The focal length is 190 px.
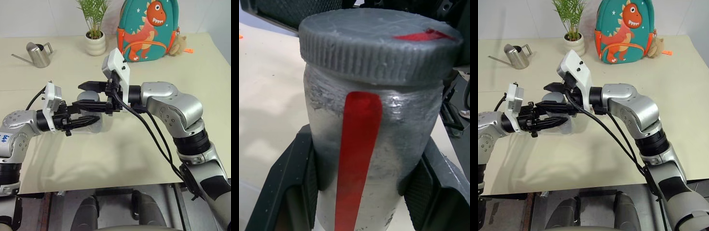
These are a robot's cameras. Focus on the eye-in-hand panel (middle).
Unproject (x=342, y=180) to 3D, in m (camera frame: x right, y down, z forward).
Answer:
(-0.004, 0.023, 0.066)

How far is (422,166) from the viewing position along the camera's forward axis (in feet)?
0.22

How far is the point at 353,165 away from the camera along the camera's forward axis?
6.1 cm

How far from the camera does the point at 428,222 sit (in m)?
0.07

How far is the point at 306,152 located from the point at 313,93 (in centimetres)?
2.2

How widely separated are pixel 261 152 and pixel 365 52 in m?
0.23

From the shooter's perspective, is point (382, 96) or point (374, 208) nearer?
point (382, 96)

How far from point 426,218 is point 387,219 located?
2.9cm

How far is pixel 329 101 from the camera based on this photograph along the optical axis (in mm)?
56

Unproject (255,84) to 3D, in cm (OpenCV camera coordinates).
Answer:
(-19.9, -6.2, 37.3)

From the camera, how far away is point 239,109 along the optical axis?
0.30 m

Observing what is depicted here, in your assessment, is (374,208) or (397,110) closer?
(397,110)

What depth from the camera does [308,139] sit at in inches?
2.83

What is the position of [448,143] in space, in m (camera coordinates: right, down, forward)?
(0.157, 0.046, 0.324)

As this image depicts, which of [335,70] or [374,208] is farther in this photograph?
[374,208]

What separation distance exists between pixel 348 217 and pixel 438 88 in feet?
0.20

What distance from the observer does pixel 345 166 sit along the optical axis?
0.204 feet

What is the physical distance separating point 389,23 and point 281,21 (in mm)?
37

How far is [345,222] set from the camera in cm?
8.0

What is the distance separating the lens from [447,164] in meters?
0.07

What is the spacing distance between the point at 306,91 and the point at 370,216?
57 millimetres
